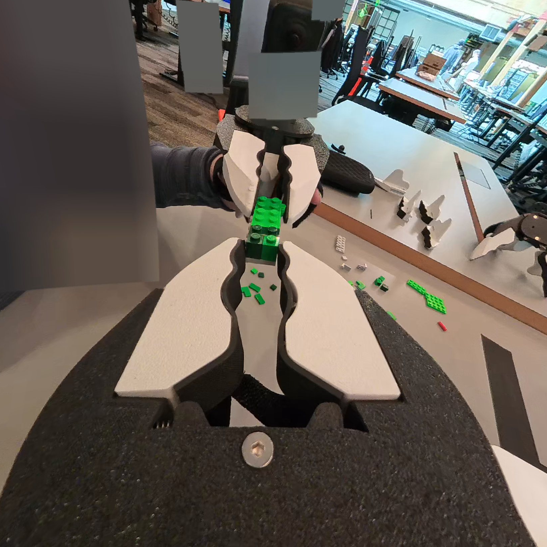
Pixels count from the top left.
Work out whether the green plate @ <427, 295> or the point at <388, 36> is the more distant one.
The point at <388, 36>.
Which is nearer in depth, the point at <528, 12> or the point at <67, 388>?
The point at <67, 388>.
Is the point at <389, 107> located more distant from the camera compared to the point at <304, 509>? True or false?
True.
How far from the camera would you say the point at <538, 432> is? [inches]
Around 14.5 inches.
